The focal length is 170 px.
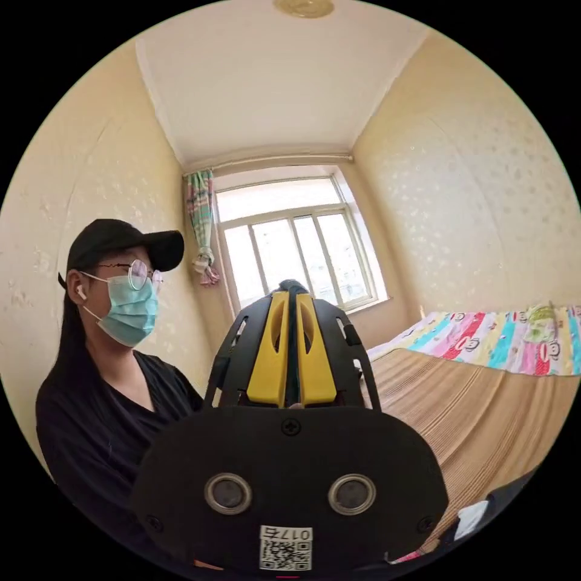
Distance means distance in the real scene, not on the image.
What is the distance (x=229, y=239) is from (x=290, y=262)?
0.813 m

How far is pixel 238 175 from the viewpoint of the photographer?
71.41 inches

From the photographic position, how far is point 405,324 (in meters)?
1.948

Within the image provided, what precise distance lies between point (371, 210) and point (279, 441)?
2.571 m

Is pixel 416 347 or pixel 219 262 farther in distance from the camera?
pixel 219 262

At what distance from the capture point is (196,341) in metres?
1.526

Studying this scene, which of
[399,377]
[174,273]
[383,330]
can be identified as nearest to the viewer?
[399,377]

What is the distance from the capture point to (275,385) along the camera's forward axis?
62 mm

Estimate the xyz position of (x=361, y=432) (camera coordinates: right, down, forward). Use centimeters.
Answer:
(2.2, 4.3, 4.1)

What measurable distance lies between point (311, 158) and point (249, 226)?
131.3 cm

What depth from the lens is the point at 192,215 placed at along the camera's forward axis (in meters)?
1.686

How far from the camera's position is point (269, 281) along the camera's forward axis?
199.1 centimetres

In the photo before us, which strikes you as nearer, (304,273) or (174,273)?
(174,273)

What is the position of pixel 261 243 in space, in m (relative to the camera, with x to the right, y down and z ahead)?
(-0.368, -0.653, 2.019)

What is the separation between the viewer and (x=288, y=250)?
2.059m

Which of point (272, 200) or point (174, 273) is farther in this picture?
point (272, 200)

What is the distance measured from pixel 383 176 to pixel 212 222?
7.326 feet

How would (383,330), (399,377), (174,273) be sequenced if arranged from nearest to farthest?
(399,377) → (174,273) → (383,330)

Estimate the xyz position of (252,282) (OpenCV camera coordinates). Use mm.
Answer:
(-450, -162, 1963)

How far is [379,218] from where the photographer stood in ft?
6.637

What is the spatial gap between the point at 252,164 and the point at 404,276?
2.450 meters

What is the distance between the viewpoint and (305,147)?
1.811 meters

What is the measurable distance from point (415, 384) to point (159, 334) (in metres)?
1.734
